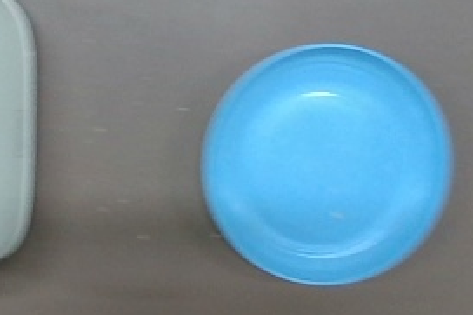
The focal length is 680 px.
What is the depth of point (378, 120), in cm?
55.5
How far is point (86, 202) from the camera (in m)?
0.582
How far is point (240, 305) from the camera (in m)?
0.591
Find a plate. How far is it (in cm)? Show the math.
Position in the image: (327, 155)
Opposite edges: (202, 164), (451, 164)
Apparent span = 451 - 202 = 249 px
Actual span ≈ 20.2 cm
Depth = focal length · actual span / apparent span = 680 · 20.2 / 249 = 55.2 cm
